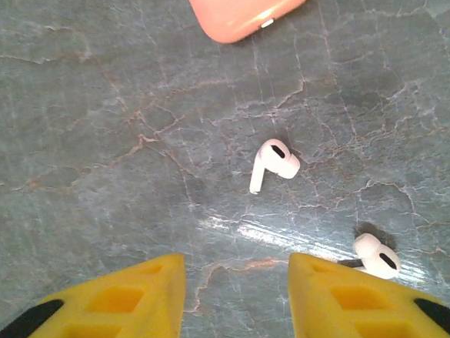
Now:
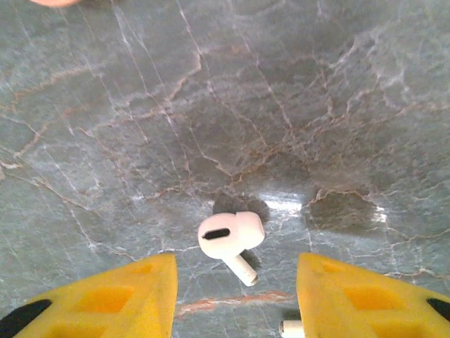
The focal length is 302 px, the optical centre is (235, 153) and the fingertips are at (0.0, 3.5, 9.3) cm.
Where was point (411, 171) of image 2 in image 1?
[435, 173]
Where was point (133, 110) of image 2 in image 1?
[250, 111]
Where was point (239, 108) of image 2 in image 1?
[323, 118]
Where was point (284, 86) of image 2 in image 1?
[355, 108]
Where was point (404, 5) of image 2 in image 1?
[438, 68]
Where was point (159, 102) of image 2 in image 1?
[269, 108]
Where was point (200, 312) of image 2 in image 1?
[262, 269]
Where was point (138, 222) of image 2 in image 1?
[232, 190]
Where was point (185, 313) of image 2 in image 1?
[250, 269]
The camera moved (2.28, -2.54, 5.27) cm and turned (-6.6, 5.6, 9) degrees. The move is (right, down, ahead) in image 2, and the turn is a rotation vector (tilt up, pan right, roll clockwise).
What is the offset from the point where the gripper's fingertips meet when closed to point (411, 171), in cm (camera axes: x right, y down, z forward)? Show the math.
In image 1: (435, 173)
Lens distortion: small
Without the rotation = (435, 173) rotated by (6.6, -5.6, -9) degrees = (394, 110)
Parallax in y = 110 − 171 = -61 px
Pixels from centre = 110 − 153 = -43 px
Depth = (focal length × move down − pixels from centre × move ahead) ÷ parallax = (302 × (-2.54) − (-43) × 5.27) ÷ (-61) = (-767.08 − (-226.61)) ÷ (-61) = -540.47 ÷ (-61) = 8.9 cm
Right of the camera = (x − centre x) × depth ÷ focal length = (411 − 235) × 8.9 ÷ 302 = 5.2 cm
Down from the camera = (y − centre y) × depth ÷ focal length = (171 − 153) × 8.9 ÷ 302 = 0.5 cm
From the fingertips = (right, down, depth) − fingertips = (5.2, 0.5, 8.9) − (0.0, 3.5, 9.3) = (5.2, -3.0, -0.4) cm
Between the fingers? no
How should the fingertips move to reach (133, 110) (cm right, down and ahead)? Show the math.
In image 1: (250, 111)
Lens distortion: small
Without the rotation = (250, 111) rotated by (6.6, -5.6, -9) degrees = (211, 75)
Parallax in x = 211 − 133 = 78 px
Pixels from centre = 211 − 235 = -24 px
Depth = (focal length × move right − pixels from centre × move ahead) ÷ parallax = (302 × 2.28 − (-24) × 5.27) ÷ 78 = (688.56 − (-126.48)) ÷ 78 = 815.04 ÷ 78 = 10.4 cm
Right of the camera = (x − centre x) × depth ÷ focal length = (133 − 235) × 10.4 ÷ 302 = -3.5 cm
Down from the camera = (y − centre y) × depth ÷ focal length = (110 − 153) × 10.4 ÷ 302 = -1.5 cm
From the fingertips = (right, down, depth) − fingertips = (-3.5, -1.5, 10.4) − (0.0, 3.5, 9.3) = (-3.5, -5.0, 1.1) cm
Between the fingers? no
